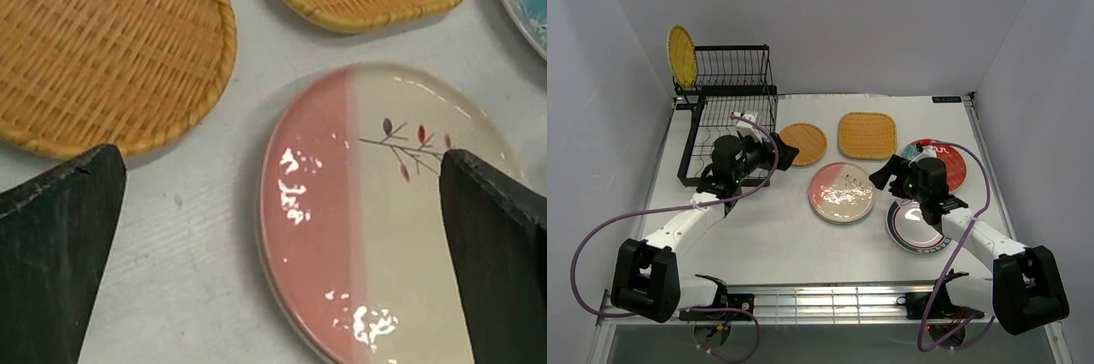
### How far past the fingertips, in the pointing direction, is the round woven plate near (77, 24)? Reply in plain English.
Approximately 0.176 meters.

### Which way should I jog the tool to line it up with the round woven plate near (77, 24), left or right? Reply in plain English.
It's left for the round woven plate near (77, 24).

